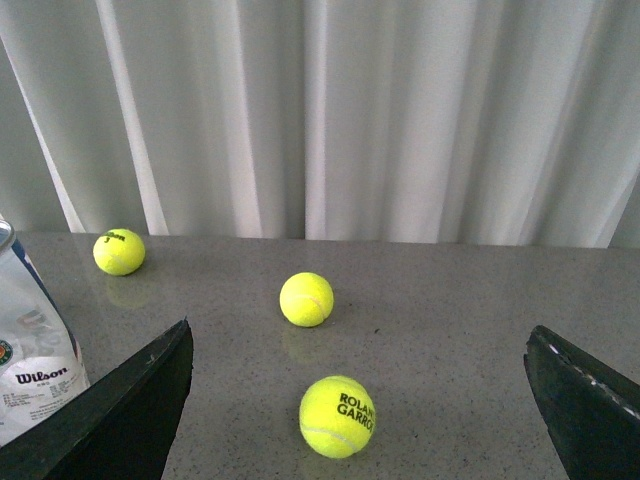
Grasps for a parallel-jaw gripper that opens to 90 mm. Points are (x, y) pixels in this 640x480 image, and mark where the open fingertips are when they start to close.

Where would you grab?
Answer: [[287, 414], [387, 423]]

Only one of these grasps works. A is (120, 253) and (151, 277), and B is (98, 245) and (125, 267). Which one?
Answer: B

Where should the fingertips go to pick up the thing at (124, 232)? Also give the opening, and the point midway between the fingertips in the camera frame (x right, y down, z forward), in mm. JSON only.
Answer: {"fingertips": [[87, 255], [149, 248]], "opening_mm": 86, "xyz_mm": [-298, 10, 587]}

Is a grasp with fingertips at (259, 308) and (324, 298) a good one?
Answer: No

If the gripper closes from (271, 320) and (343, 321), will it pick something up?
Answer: No

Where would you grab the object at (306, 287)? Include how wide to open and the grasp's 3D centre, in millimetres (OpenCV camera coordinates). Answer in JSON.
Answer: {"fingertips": [[274, 303], [338, 299]], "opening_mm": 80, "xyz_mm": [-17, 71, 499]}

